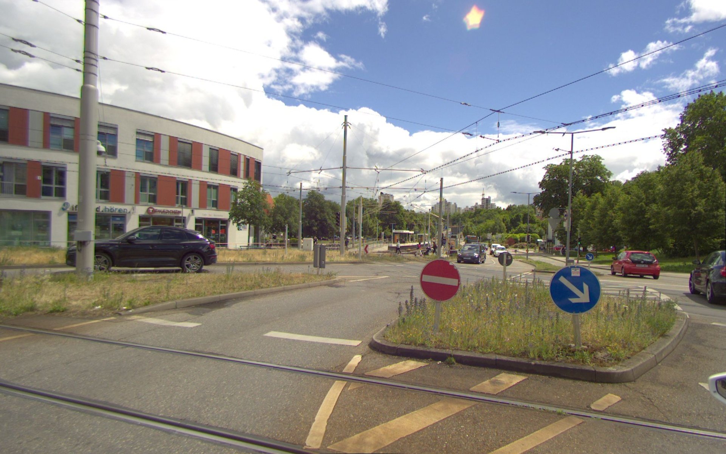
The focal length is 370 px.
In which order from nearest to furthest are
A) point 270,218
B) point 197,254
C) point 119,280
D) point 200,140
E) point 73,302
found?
point 73,302 → point 119,280 → point 197,254 → point 200,140 → point 270,218

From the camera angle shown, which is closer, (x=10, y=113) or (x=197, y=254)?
(x=197, y=254)

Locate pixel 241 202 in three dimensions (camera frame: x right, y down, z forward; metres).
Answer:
(-13.80, -2.84, 41.36)

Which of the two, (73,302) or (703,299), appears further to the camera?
(703,299)

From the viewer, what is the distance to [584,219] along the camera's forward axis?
5585 cm

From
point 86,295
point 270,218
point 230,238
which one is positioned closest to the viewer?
point 86,295

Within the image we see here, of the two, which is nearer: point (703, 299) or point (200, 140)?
point (703, 299)

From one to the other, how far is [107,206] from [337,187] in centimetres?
2194

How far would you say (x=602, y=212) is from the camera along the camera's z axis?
4686 cm

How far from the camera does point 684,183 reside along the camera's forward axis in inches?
1145

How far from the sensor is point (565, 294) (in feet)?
15.4

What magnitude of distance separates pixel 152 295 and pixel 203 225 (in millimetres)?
36238

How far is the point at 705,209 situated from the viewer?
2898cm

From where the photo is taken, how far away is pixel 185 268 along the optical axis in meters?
13.7

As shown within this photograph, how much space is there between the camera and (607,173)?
7196cm

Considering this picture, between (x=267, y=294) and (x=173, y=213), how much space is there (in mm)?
34061

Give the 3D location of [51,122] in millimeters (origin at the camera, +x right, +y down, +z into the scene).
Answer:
(-26403, -8671, 31313)

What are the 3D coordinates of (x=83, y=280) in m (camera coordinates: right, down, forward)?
(-6.86, 1.20, 9.06)

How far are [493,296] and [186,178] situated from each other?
3902cm

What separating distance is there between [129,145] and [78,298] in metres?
33.1

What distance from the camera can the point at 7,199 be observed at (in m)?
29.7

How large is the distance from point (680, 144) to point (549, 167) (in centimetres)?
2385

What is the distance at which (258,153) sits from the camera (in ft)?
166
